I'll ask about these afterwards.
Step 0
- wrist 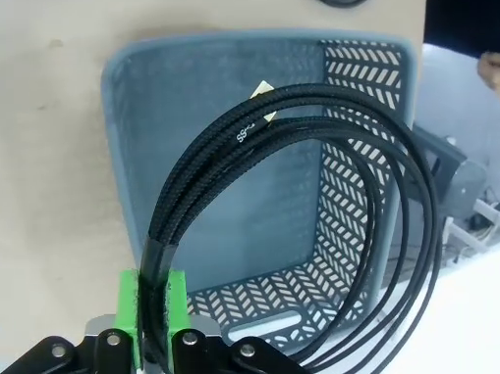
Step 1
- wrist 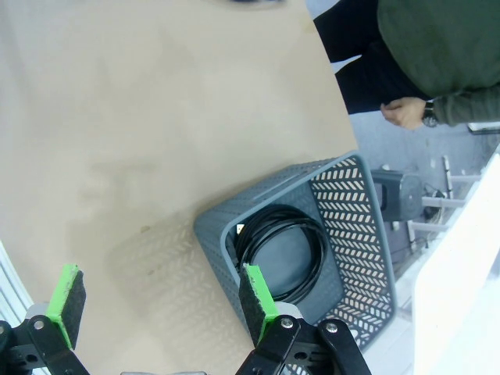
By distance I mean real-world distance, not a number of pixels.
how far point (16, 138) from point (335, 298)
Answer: Just about 56.0 cm.
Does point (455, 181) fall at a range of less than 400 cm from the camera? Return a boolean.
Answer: True
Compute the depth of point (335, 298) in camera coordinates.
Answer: 44.8 cm.
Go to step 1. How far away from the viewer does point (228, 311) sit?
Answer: The camera is 36.6 cm from point (228, 311).
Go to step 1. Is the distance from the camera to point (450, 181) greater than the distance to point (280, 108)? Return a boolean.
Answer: True
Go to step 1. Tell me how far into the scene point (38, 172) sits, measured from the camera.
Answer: Point (38, 172) sits about 32.4 cm away.
